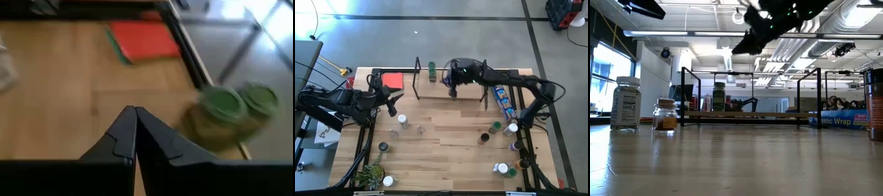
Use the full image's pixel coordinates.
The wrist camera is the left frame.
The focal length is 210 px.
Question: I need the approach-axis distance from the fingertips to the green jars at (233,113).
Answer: about 8.2 cm

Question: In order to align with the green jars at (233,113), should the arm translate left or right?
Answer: right

